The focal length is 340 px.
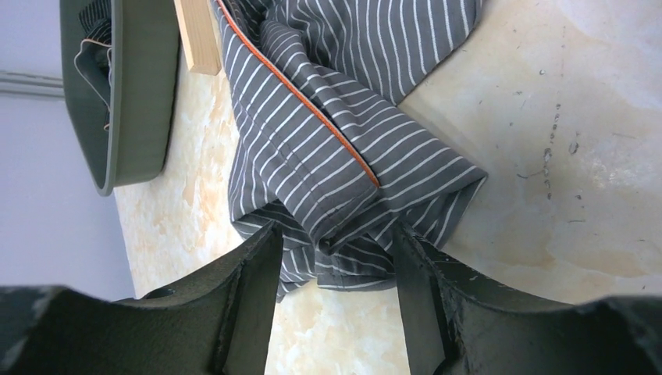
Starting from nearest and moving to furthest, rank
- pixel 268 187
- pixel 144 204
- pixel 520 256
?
1. pixel 520 256
2. pixel 268 187
3. pixel 144 204

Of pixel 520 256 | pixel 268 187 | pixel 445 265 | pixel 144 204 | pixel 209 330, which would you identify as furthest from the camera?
pixel 144 204

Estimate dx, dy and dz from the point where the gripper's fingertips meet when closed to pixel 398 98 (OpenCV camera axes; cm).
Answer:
(2.8, -6.0, 0.5)

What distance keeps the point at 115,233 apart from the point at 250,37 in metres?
0.608

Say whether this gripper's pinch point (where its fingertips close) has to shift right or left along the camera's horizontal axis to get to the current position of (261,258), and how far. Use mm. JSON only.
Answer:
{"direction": "left", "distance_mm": 24}

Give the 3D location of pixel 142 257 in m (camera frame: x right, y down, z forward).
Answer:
(-0.297, 0.107, 0.511)

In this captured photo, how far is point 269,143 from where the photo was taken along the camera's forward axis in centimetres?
15.3

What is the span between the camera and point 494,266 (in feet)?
0.432

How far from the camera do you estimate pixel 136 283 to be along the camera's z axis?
1.809ft

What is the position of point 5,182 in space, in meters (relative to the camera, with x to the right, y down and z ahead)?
(-0.570, -0.009, 0.574)

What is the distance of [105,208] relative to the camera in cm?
64.5

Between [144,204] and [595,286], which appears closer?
[595,286]

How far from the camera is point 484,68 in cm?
12.9

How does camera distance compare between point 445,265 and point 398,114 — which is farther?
point 398,114

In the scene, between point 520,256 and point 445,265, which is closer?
point 445,265

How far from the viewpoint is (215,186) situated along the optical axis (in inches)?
12.10

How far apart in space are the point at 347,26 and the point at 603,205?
0.424ft

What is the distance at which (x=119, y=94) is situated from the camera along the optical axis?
1.005 feet

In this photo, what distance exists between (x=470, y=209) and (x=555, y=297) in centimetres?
4.2

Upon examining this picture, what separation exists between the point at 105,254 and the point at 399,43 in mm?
669

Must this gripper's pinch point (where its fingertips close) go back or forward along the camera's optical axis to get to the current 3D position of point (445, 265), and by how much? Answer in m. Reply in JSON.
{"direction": "back", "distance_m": 0.055}

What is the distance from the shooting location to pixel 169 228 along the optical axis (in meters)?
0.408

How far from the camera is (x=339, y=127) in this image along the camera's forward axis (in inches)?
5.65

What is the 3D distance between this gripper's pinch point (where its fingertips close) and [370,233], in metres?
0.018

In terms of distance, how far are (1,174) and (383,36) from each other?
737 millimetres

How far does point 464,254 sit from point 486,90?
0.067 m

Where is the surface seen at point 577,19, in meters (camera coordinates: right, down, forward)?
(0.077, -0.054, 0.107)
